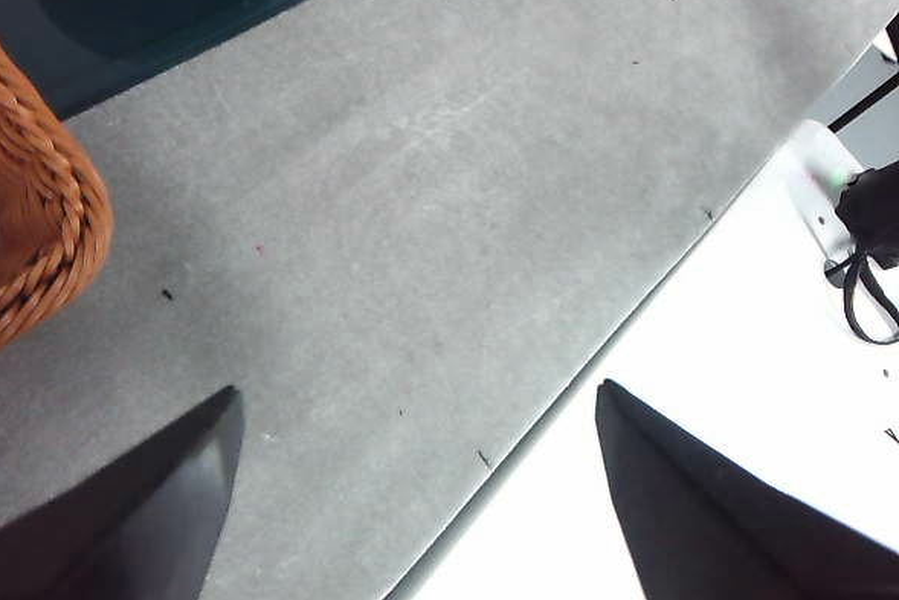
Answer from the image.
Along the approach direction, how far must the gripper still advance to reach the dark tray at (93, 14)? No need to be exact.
22cm

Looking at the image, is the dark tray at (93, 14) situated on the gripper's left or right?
left

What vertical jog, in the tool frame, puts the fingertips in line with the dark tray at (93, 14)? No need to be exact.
6cm up

